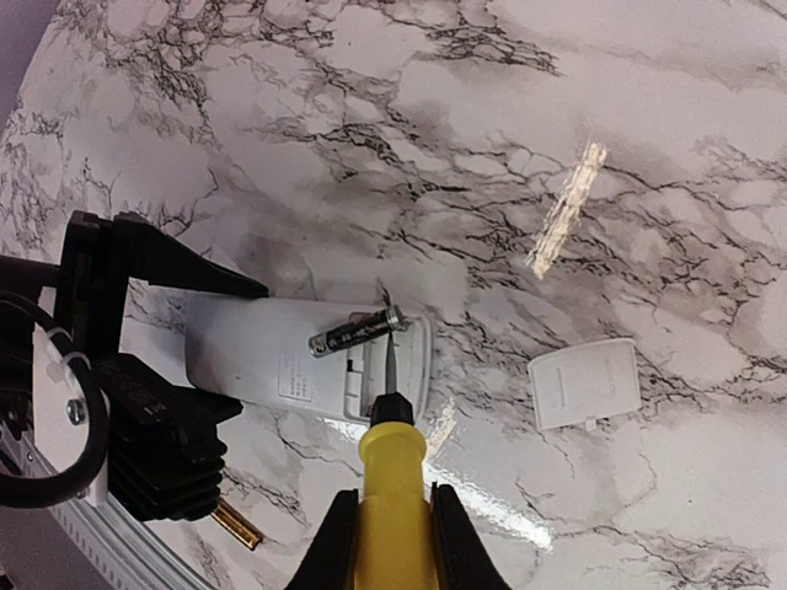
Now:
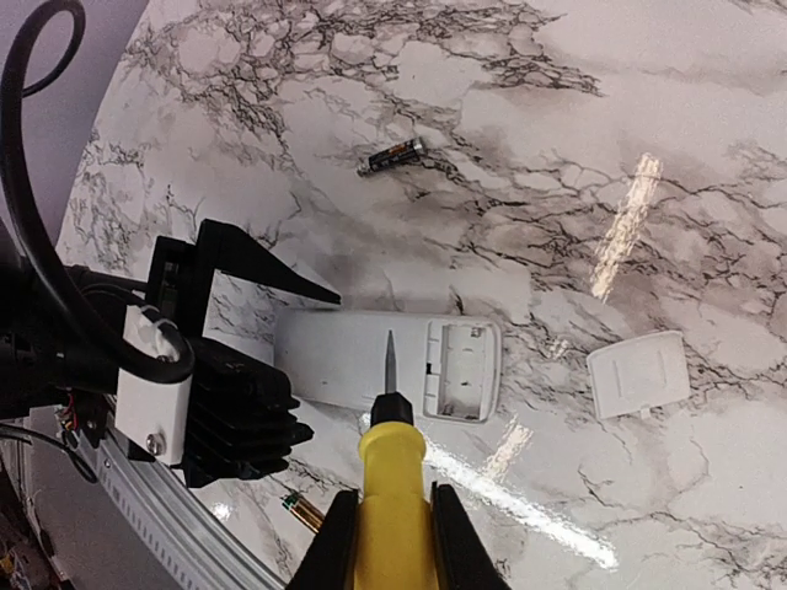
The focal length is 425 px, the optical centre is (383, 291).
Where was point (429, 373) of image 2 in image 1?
[351, 370]
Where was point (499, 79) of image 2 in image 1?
[445, 50]
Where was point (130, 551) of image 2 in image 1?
[60, 548]
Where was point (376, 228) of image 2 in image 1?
[298, 210]
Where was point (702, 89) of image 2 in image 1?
[671, 77]
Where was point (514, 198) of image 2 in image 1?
[453, 183]
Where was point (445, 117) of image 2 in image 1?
[381, 89]
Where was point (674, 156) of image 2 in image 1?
[636, 147]
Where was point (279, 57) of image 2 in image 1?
[208, 19]
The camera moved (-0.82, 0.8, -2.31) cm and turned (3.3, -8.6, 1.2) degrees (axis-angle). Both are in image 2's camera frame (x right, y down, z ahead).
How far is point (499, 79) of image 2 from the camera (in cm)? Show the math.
Same point in image 1: (445, 50)
Lens distortion: too large to triangulate
Estimated depth ~ 21.0 cm
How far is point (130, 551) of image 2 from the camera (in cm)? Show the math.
Same point in image 1: (60, 548)
Lens distortion: too large to triangulate
Estimated depth ~ 36.6 cm
